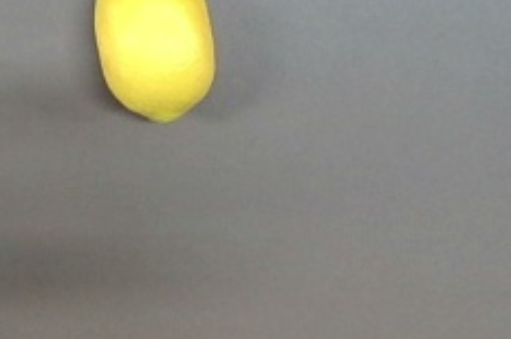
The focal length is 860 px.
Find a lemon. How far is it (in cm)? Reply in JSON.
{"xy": [150, 7], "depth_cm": 42.3}
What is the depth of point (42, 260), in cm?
50.7
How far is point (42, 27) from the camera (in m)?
0.48
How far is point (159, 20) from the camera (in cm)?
42.4
